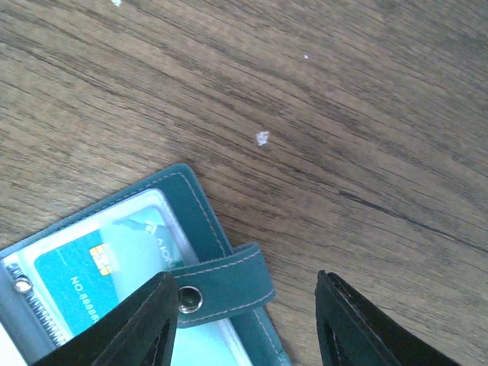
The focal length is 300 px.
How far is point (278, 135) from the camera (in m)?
0.119
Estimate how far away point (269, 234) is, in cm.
12.3
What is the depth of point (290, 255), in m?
0.124
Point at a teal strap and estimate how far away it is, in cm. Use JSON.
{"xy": [234, 284], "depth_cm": 10.2}
